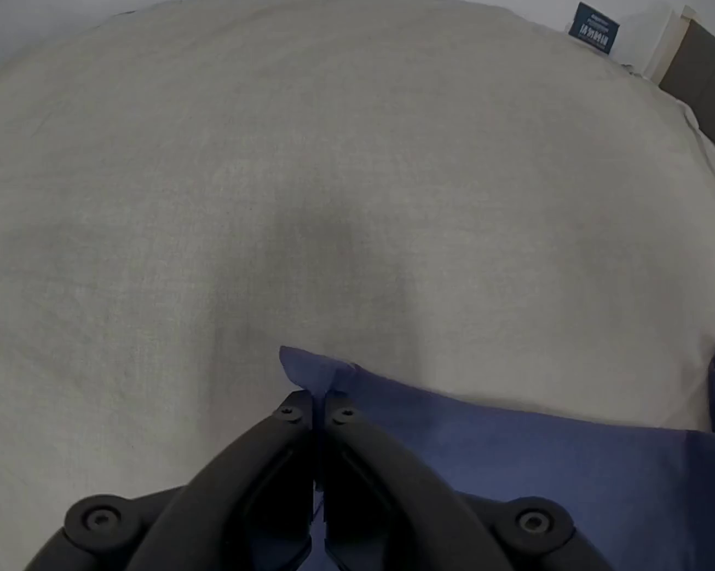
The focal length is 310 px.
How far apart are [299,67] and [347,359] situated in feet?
0.787

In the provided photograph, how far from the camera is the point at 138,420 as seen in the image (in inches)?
4.00

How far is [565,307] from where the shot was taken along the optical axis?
0.151 metres

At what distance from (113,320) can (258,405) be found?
81mm

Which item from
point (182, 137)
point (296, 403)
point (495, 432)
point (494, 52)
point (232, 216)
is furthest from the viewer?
point (494, 52)

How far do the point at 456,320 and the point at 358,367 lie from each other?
5.1 cm

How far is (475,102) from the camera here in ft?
0.737

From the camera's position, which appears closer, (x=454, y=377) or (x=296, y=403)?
(x=296, y=403)

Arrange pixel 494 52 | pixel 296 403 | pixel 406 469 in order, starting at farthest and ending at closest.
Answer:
pixel 494 52
pixel 296 403
pixel 406 469

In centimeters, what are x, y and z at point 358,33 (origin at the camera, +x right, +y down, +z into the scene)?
(0.9, -28.0, 27.1)

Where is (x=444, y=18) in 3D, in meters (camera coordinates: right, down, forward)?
(0.150, -0.404, 0.349)

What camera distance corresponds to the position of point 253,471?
63 millimetres

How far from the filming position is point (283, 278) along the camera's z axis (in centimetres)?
13.7

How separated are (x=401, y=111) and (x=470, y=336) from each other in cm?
16.3

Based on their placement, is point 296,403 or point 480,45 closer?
point 296,403

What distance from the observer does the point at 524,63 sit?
0.996 ft

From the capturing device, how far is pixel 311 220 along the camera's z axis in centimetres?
15.1

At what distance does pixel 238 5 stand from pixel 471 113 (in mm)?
413

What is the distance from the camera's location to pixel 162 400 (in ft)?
0.352

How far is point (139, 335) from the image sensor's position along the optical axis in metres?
0.116

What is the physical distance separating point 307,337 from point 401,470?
0.072m

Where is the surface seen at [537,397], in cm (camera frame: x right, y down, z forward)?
(8.8, 5.5, 13.0)

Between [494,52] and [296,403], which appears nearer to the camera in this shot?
[296,403]
